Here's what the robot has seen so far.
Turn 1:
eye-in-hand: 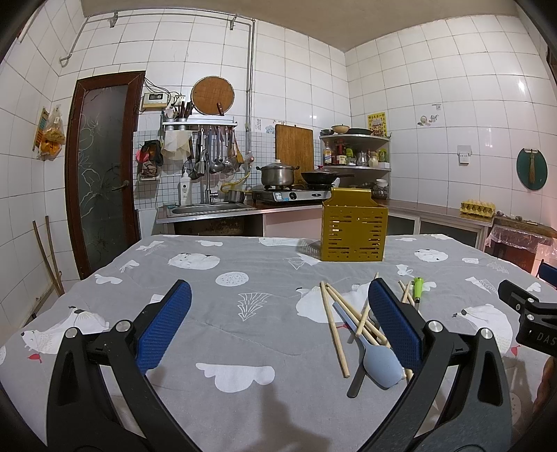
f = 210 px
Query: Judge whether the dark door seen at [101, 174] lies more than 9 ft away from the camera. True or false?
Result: false
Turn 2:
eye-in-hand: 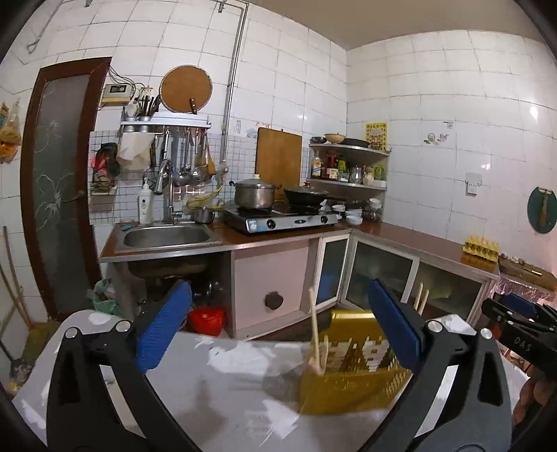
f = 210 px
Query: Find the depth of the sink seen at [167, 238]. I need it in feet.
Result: 3.2 ft
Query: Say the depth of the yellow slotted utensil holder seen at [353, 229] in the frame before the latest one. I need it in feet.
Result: 1.5 ft
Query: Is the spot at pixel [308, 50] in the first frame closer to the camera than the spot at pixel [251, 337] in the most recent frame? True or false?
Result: false
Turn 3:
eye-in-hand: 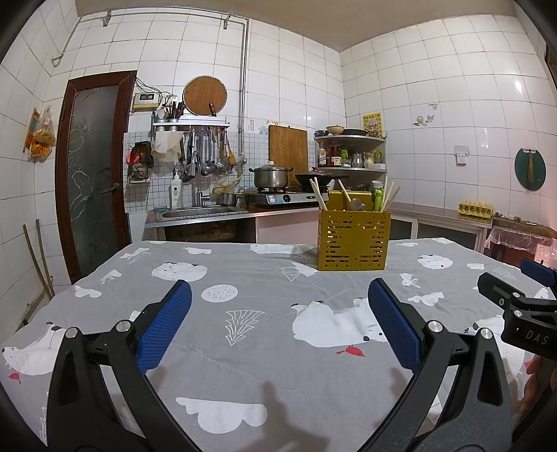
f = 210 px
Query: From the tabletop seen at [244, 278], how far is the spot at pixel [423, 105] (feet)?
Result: 7.1 ft
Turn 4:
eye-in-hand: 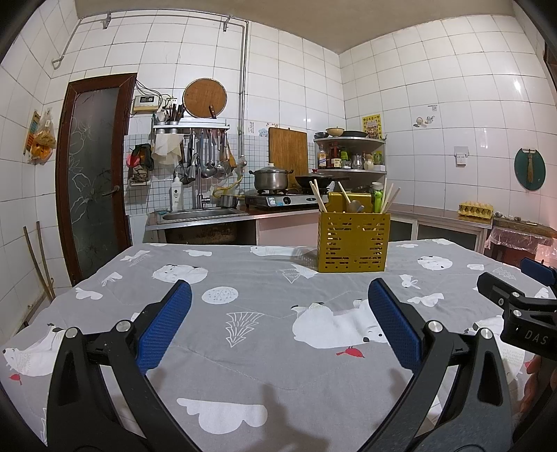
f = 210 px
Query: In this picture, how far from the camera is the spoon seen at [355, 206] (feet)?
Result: 1.4 ft
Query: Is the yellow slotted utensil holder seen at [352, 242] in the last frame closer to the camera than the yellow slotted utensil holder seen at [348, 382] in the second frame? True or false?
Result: false
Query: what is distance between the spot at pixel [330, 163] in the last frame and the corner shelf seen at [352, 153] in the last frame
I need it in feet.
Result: 1.0 ft
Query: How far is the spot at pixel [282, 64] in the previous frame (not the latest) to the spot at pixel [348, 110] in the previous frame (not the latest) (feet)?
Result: 3.2 ft
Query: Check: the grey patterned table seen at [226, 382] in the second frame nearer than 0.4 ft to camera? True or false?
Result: false
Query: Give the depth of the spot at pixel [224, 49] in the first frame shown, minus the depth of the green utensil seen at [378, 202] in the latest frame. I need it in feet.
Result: 3.2 ft
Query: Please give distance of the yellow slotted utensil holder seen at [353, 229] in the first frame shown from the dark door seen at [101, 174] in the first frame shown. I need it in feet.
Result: 5.7 ft
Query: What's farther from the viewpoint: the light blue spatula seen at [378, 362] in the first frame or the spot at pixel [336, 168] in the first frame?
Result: the spot at pixel [336, 168] in the first frame
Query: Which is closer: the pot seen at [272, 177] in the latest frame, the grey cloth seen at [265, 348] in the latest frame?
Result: the grey cloth
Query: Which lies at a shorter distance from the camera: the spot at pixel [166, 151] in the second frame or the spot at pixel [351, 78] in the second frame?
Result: the spot at pixel [166, 151] in the second frame
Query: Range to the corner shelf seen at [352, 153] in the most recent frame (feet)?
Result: 7.0 ft
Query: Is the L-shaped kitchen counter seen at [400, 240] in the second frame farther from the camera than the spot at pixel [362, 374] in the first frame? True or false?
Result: true
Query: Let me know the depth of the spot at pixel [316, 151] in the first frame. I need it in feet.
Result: 7.0 ft
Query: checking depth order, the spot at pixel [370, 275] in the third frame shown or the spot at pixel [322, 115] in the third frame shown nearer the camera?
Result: the spot at pixel [370, 275] in the third frame shown
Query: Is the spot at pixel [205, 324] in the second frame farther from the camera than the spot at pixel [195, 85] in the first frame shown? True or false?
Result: false
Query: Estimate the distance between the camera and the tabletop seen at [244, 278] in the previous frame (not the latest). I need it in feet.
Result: 1.3 ft
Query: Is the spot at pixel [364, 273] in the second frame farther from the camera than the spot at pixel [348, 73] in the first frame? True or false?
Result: false
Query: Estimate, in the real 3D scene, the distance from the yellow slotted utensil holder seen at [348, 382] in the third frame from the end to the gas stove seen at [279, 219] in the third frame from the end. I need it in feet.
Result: 3.4 ft
